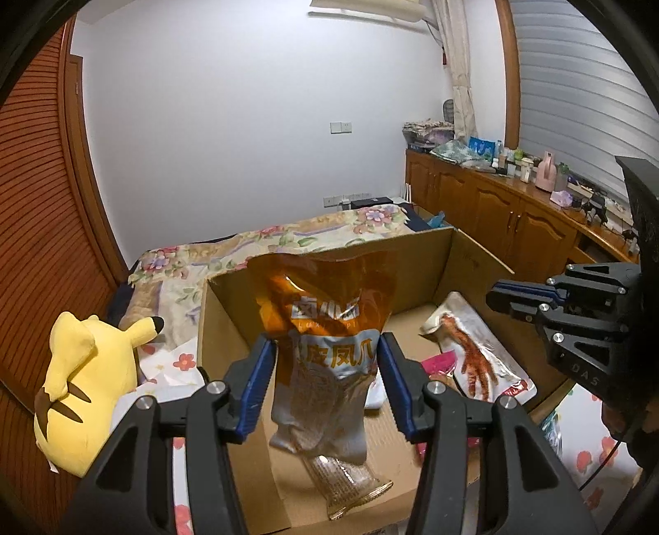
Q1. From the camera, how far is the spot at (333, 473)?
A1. I'd say 16.9 cm.

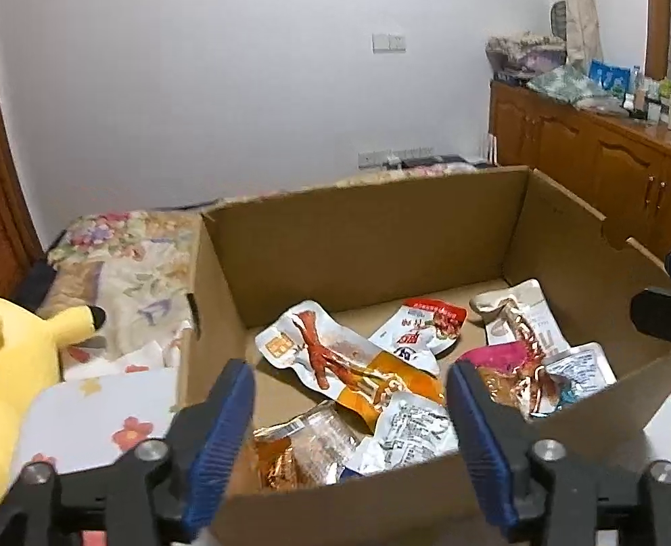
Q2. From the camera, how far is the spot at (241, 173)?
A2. I'd say 196.1 cm.

